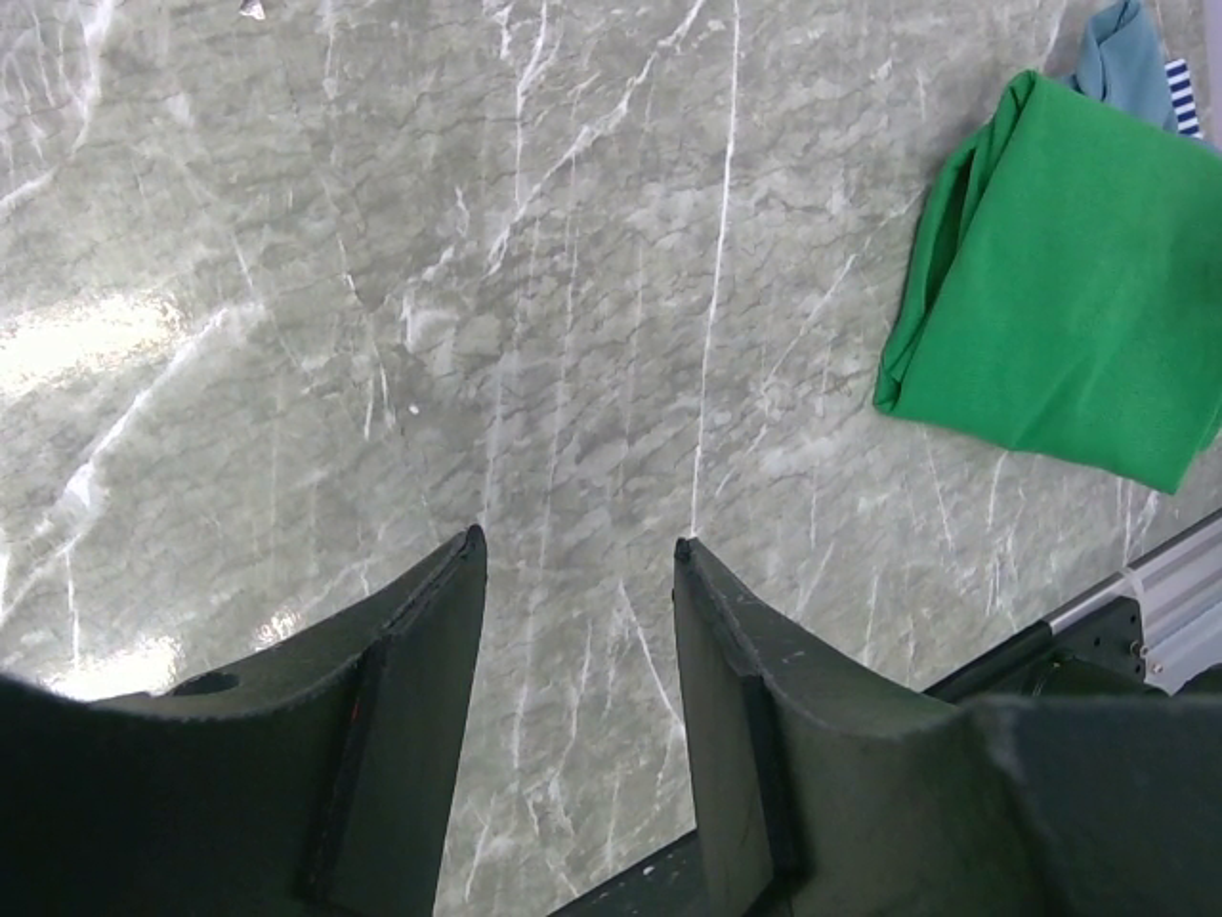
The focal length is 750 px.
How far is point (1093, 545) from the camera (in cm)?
51.1
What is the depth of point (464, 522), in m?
0.33
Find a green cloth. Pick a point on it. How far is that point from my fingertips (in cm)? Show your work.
Where the fingertips would meet: at (578, 552), depth ~ 14.9 cm
Green cloth: at (1058, 333), depth ~ 38.7 cm
Ahead = object depth - fingertip depth = 38.7 - 14.9 = 23.8 cm
Right of the fingertips ~ 24.1 cm
Down from the fingertips ~ -8.6 cm
Distance = sqrt(ahead**2 + right**2 + down**2) = sqrt(23.8**2 + 24.1**2 + (-8.6)**2) = 34.9 cm
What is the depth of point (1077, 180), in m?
0.37
